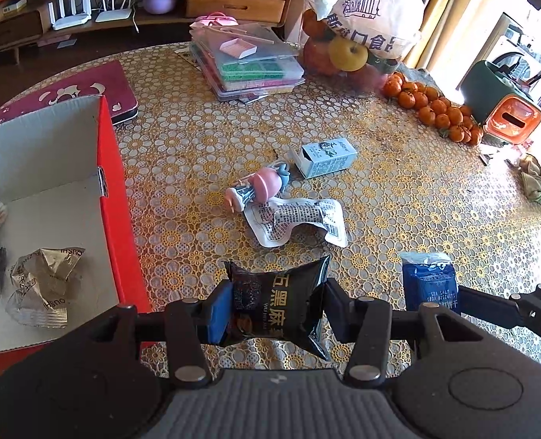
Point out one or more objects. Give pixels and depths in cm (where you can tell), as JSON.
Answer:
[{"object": "red box", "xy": [116, 205]}, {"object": "lace-patterned table", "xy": [420, 197]}, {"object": "black snack packet", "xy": [279, 300], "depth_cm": 12.4}]

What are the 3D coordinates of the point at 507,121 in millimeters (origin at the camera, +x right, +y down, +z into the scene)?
(527, -217, 477)

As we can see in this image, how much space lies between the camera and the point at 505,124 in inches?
19.11

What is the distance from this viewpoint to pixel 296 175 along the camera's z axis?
0.361m

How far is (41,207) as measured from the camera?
259mm

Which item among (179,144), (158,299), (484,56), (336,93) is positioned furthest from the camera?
(484,56)

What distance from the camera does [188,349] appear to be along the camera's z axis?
0.070 metres

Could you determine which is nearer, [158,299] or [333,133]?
[158,299]

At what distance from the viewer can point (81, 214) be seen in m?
0.273

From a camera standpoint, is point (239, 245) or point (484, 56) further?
point (484, 56)

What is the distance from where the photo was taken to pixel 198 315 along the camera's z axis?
9.4cm

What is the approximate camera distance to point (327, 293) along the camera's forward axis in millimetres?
123

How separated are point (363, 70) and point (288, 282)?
0.446 meters

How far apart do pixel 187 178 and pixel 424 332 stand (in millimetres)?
300

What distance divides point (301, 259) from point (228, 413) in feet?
0.829

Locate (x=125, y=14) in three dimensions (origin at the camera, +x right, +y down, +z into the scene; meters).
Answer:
(-0.875, -1.213, 1.291)

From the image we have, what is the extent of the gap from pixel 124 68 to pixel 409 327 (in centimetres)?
55.6

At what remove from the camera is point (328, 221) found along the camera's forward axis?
1.032 ft
